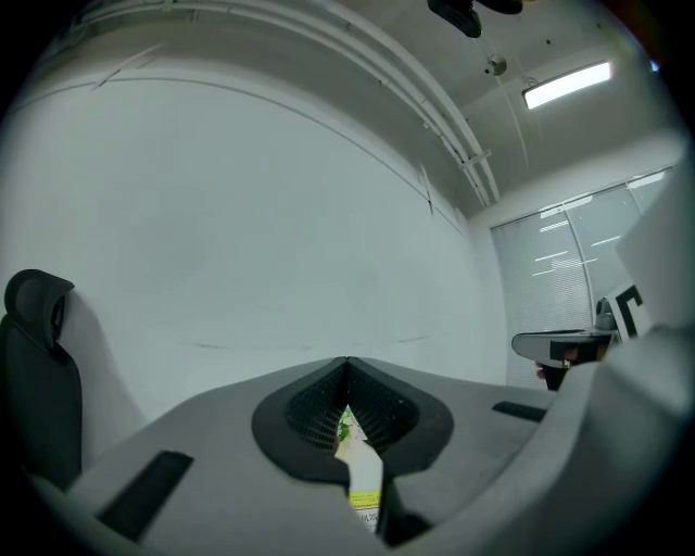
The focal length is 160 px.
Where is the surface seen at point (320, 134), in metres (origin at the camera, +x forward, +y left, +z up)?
(0.694, 0.137, 0.762)

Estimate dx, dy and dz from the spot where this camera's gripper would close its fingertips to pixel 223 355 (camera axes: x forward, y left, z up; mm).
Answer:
(226, 322, -142)

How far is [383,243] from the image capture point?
0.774 meters

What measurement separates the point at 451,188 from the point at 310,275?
8.808 ft

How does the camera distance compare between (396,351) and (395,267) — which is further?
(395,267)

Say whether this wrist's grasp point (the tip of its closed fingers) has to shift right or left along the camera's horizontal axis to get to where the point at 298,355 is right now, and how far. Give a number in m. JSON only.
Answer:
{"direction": "left", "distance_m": 0.152}

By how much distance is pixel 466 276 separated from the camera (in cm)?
148.5

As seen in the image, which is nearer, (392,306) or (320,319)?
(320,319)

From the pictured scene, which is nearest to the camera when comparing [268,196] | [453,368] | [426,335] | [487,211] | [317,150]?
[268,196]

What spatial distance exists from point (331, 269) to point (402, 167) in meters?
1.256

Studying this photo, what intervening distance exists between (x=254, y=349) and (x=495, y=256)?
2710 millimetres

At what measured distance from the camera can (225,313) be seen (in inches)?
14.23

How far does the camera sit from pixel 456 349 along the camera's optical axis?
3.516ft

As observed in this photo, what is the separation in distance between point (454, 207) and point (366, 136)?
5.020 feet

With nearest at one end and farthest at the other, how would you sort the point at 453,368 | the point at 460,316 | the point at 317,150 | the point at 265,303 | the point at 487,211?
the point at 265,303 < the point at 317,150 < the point at 453,368 < the point at 460,316 < the point at 487,211

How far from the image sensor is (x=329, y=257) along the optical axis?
0.578 metres

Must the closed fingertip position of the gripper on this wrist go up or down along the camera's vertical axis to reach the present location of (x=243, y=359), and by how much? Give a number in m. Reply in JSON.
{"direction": "down", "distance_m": 0.160}

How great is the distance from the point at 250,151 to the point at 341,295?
64.3cm

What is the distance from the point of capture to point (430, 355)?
838mm

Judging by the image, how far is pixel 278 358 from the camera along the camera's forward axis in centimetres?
41.4

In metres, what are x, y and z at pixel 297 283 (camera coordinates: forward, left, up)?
(0.492, 0.154, -0.017)

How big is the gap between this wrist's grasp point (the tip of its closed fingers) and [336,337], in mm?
446

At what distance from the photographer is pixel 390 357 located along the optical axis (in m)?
0.655

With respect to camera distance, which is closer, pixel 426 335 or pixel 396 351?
pixel 396 351

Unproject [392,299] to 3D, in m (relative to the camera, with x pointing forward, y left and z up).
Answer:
(0.728, -0.207, -0.094)

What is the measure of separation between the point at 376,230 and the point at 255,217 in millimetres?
524

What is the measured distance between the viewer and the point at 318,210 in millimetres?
593
